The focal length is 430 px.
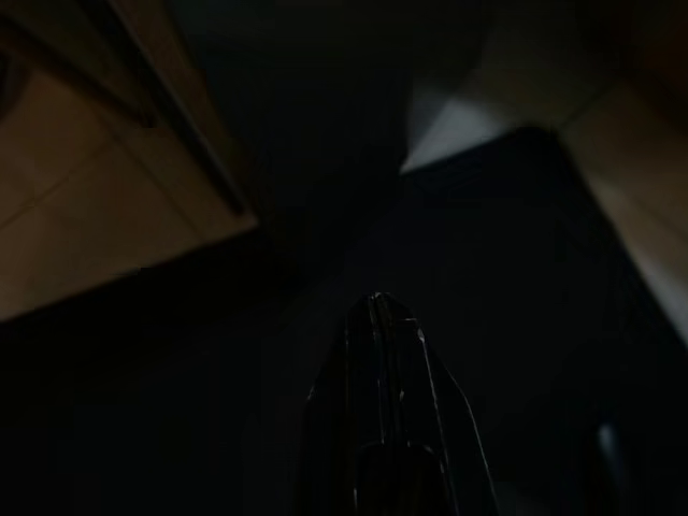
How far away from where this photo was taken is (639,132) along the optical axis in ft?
2.58

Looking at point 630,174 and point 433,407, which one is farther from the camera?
point 630,174

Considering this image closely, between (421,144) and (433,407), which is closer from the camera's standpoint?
(433,407)

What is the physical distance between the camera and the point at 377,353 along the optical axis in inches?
3.17

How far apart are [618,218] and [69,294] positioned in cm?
96.9

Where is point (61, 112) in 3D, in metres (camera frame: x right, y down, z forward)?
(-0.587, -0.305, 0.883)

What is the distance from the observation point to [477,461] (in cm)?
6.5

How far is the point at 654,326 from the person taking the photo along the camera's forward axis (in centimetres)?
60.9

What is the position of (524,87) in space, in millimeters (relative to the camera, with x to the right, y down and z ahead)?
(343, -328, 817)

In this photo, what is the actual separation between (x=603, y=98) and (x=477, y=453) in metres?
0.94

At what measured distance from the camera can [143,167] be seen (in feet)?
2.69

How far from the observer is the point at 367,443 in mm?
68

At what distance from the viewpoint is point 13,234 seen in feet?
2.67

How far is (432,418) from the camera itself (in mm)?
69

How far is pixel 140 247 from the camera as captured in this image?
0.78m

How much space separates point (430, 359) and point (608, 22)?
3.175 ft

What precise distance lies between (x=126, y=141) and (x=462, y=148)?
0.65 meters

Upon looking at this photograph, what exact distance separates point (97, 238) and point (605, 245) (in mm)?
880

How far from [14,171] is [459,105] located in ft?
2.90

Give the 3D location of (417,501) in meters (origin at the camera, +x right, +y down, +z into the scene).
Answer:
(0.011, 0.036, 0.063)
